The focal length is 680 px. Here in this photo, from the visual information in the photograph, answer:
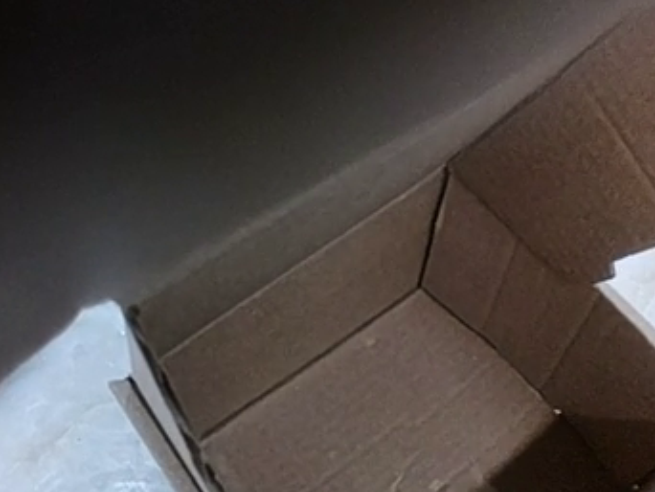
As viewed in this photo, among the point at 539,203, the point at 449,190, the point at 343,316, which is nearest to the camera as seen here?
the point at 539,203

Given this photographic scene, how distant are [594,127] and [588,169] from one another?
0.039 feet

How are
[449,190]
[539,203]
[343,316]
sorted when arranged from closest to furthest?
[539,203] → [449,190] → [343,316]

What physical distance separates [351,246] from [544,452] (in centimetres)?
9.2

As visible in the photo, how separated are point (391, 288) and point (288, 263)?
2.31 inches

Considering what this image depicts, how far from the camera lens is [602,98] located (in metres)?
0.123

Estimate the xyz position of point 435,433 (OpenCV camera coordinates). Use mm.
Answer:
(34, 57, 201)

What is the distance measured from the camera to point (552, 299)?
0.178m

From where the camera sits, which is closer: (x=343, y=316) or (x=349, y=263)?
(x=349, y=263)

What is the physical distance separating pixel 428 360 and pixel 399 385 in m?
0.013

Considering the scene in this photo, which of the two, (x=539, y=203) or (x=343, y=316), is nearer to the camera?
(x=539, y=203)

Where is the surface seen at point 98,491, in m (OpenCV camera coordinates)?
(-0.068, 0.075, 0.188)

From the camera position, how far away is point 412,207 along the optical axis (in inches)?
7.02

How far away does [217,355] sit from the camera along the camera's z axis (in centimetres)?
16.9

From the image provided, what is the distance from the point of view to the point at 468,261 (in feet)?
0.643

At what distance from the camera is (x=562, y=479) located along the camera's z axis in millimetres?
192

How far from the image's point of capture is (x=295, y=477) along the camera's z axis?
194mm

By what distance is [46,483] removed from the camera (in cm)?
18.8

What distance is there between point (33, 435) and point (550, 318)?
16.1cm

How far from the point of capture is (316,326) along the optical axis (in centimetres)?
19.4

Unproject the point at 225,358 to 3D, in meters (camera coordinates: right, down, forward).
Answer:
(-0.027, 0.030, 0.174)

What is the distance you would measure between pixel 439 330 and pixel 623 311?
70 mm
